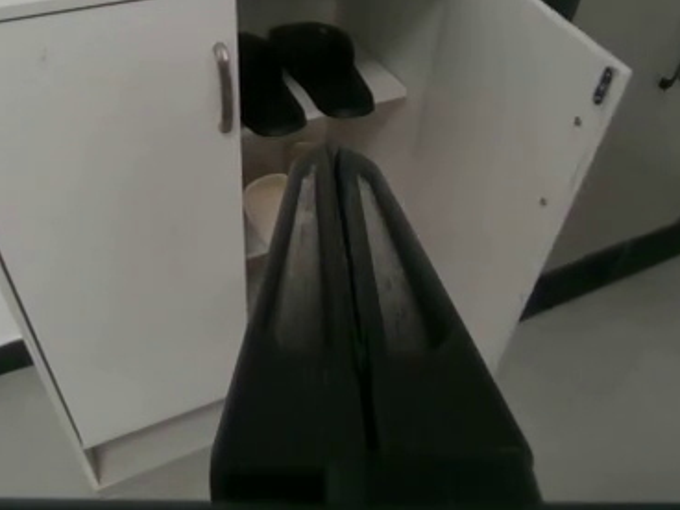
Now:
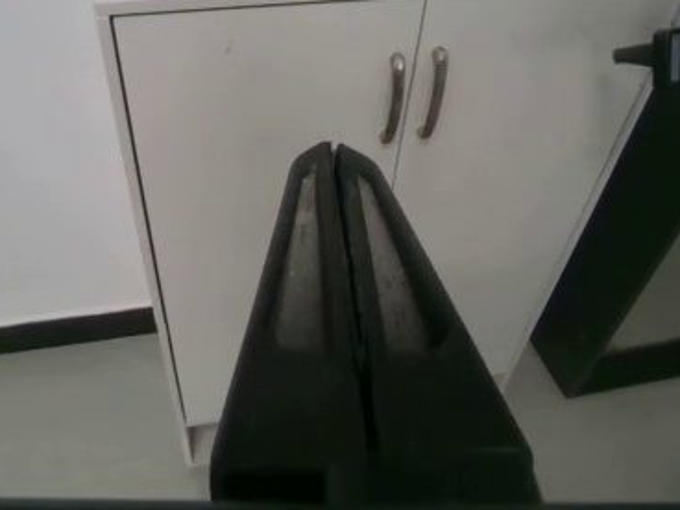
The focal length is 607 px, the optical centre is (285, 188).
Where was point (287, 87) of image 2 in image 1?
[114, 89]
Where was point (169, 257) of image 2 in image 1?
[25, 279]
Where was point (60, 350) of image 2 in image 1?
out of view
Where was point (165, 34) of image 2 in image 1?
out of view
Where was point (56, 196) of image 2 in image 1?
out of view
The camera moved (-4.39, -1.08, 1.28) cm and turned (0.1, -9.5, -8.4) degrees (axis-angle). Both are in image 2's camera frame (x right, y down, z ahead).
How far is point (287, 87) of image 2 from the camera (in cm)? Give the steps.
In image 1: (114, 89)
Lens distortion: small
With the camera's turn undone = (114, 89) rotated by (-0.1, 9.5, 8.4) degrees = (234, 77)
Shift in x = 234 - 287 = -53 px
Pixels from centre = 234 - 285 = -51 px
Depth = (focal length · move right - pixels from centre · move ahead) / shift = (607 · (-4.39) - (-51) · 1.28) / (-53) = (-2664.73 - (-65.28)) / (-53) = -2599.45 / (-53) = 49.0 cm
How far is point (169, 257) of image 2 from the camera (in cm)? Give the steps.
In image 1: (25, 279)
Lens distortion: small
With the camera's turn undone = (25, 279) rotated by (-0.1, 9.5, 8.4) degrees = (127, 245)
Shift in x = 127 - 169 = -42 px
Pixels from centre = 127 - 285 = -158 px
Depth = (focal length · move right - pixels from centre · move ahead) / shift = (607 · (-4.39) - (-158) · 1.28) / (-42) = (-2664.73 - (-202.24)) / (-42) = -2462.49 / (-42) = 58.6 cm
